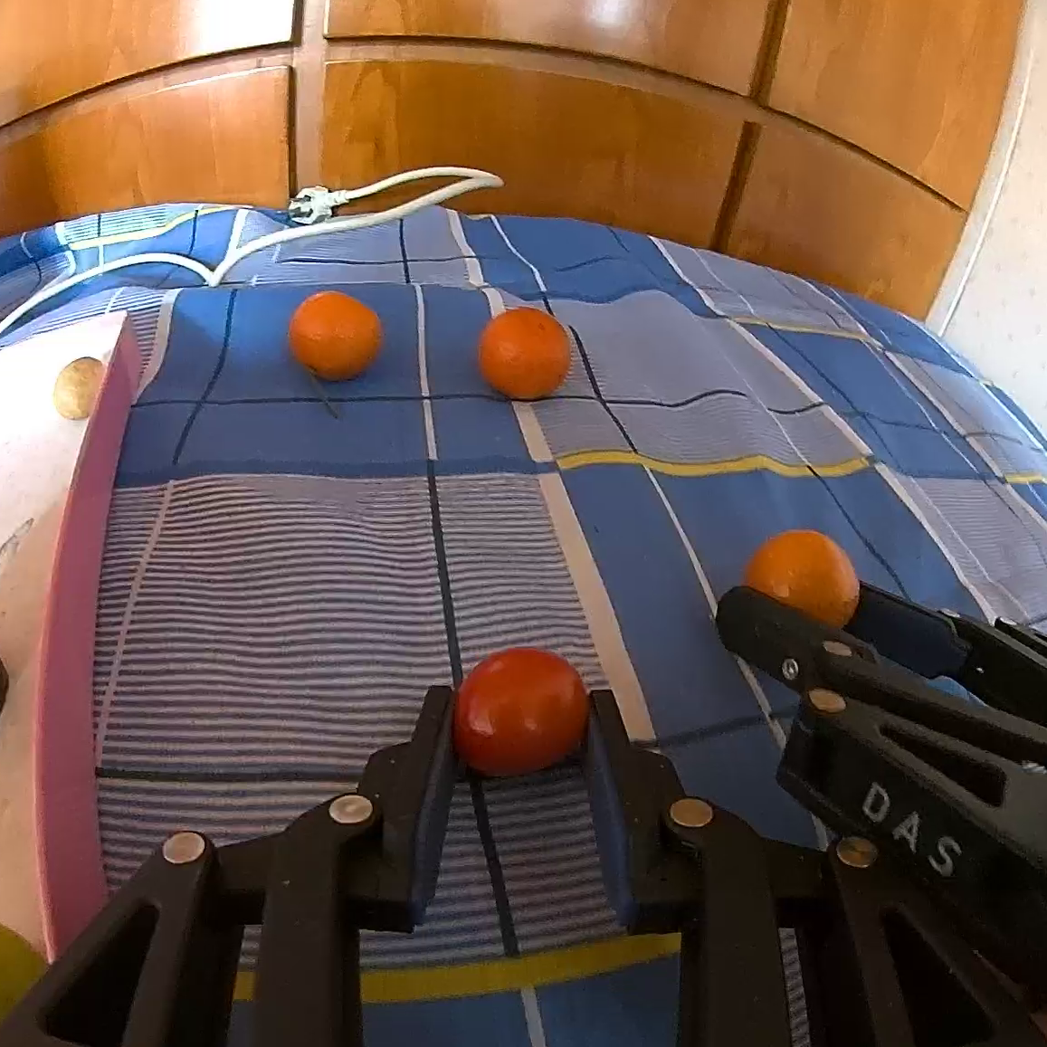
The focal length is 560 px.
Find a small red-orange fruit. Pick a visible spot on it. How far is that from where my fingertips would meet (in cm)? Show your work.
Where the fingertips would meet: at (515, 703), depth ≈ 13.1 cm
Small red-orange fruit: at (519, 711), depth ≈ 10.4 cm
Ahead = object depth - fingertip depth = 10.4 - 13.1 = -2.7 cm
Right of the fingertips ≈ 0.1 cm
Down from the fingertips ≈ -0.5 cm
Straight-line distance = sqrt(ahead^2 + right^2 + down^2) = sqrt((-2.7)^2 + 0.1^2 + (-0.5)^2) = 2.7 cm
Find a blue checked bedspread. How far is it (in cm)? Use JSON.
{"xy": [305, 579], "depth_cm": 14.9}
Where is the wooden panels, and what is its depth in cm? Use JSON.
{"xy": [522, 109], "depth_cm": 33.7}
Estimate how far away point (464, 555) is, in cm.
16.4
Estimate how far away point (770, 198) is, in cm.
42.2
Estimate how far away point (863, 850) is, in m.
0.063
